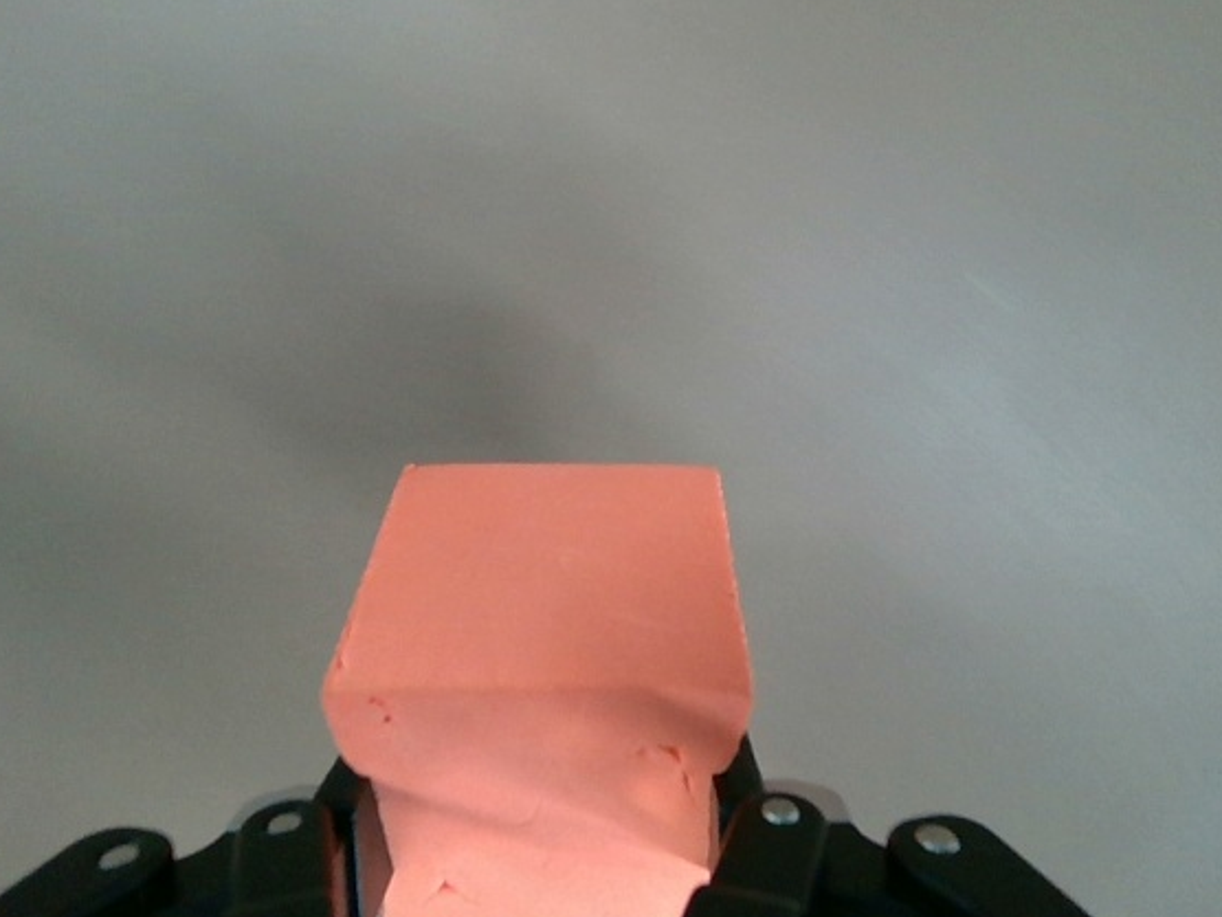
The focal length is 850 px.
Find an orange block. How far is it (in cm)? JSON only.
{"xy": [539, 691], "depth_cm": 12.8}
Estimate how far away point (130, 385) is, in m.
0.324
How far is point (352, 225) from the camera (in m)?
0.306
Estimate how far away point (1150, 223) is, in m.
0.281
